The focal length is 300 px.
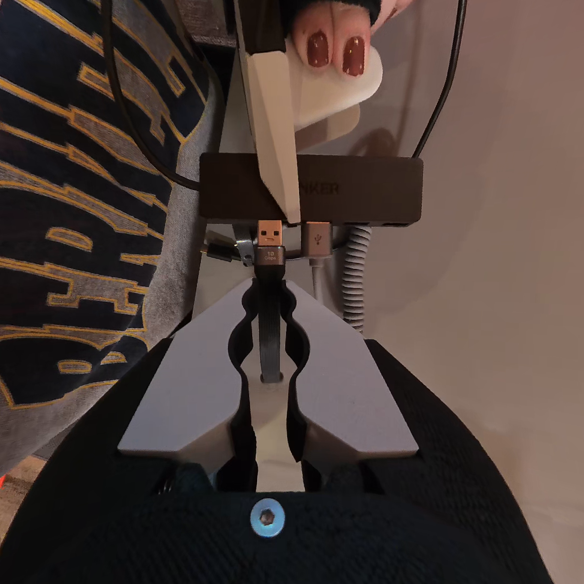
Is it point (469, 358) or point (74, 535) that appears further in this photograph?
point (469, 358)

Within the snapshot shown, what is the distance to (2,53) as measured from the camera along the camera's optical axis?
0.130m

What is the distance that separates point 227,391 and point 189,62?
24.9 cm

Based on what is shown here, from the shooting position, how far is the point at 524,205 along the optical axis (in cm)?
24.2

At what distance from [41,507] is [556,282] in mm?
317

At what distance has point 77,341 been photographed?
7.50 inches

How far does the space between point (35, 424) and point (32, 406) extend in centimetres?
1.4

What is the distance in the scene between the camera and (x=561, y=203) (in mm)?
239

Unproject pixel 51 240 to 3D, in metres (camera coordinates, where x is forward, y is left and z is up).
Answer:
(0.159, 0.134, 0.028)

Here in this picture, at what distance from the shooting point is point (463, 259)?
251mm

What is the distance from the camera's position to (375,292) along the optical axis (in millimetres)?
260

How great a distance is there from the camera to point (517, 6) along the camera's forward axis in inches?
8.94

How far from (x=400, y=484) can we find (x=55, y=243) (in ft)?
0.643

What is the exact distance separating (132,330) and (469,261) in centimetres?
27.9

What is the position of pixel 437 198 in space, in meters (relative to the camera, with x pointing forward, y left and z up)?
(0.247, -0.111, 0.071)

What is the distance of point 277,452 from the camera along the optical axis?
288mm

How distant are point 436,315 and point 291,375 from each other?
0.133 meters

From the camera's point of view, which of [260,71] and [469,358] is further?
[469,358]

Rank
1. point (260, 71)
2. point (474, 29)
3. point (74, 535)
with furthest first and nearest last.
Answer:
point (474, 29)
point (260, 71)
point (74, 535)

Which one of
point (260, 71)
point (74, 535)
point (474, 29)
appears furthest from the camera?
point (474, 29)

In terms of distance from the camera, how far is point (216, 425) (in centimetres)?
6.6

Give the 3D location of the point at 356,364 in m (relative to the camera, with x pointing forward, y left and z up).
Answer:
(0.087, -0.018, -0.021)
